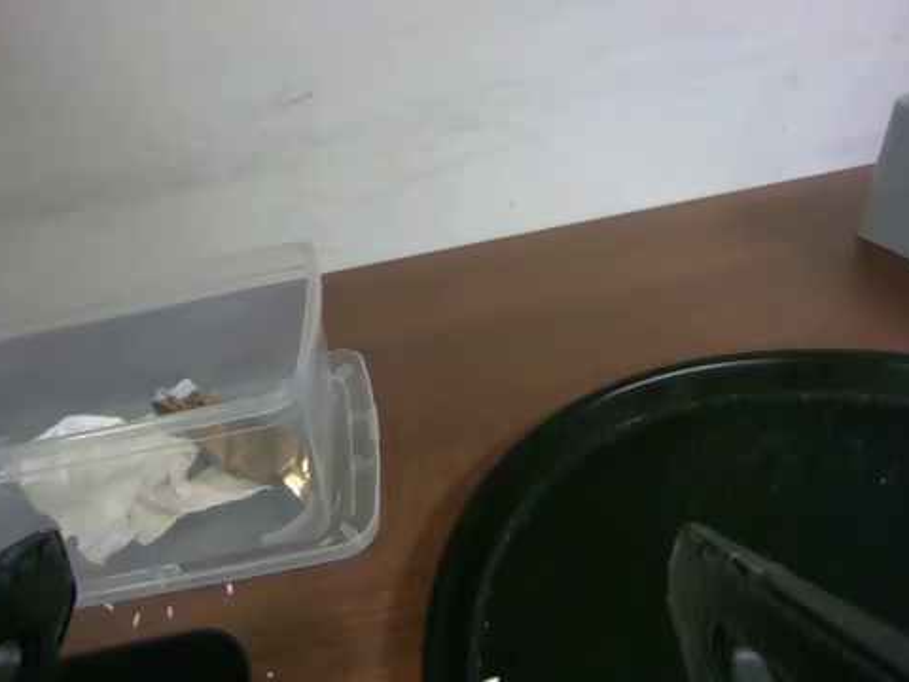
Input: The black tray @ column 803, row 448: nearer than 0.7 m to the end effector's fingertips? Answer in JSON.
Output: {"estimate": true}
